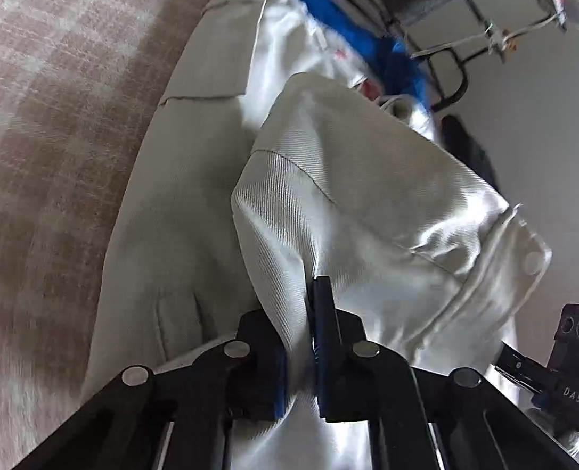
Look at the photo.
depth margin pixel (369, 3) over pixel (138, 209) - 0.75m.
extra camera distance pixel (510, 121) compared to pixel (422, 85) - 0.80m.
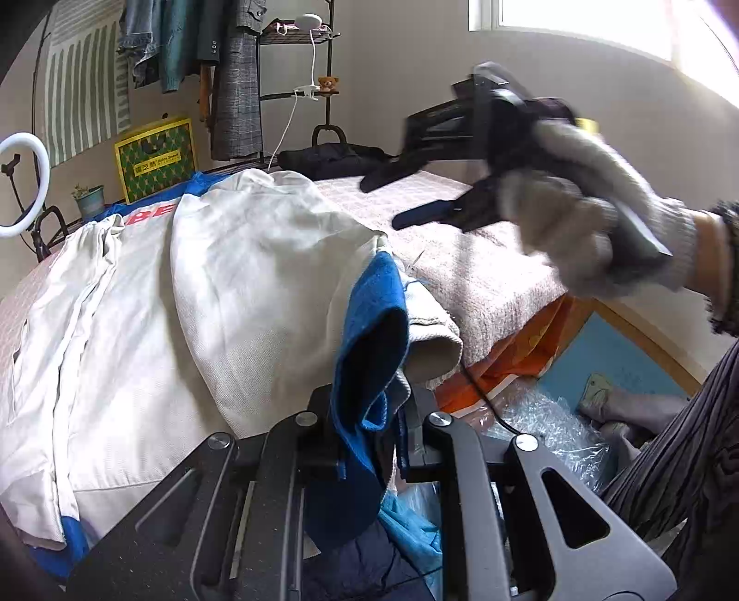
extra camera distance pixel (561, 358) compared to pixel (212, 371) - 0.40m.
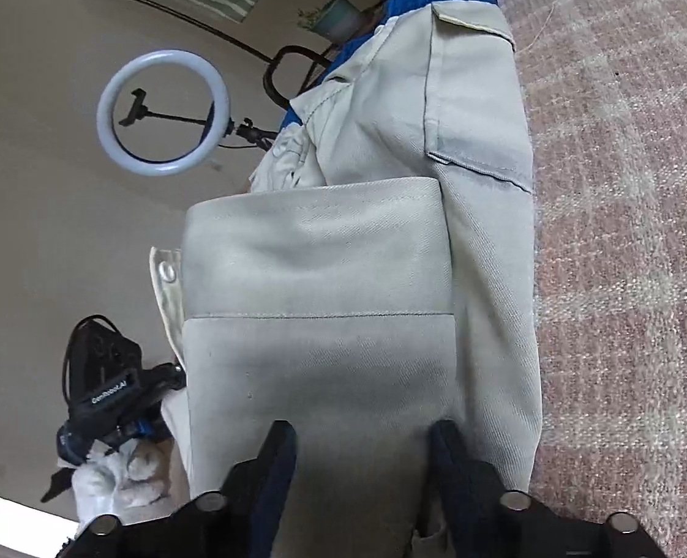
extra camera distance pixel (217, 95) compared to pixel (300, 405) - 0.45m.
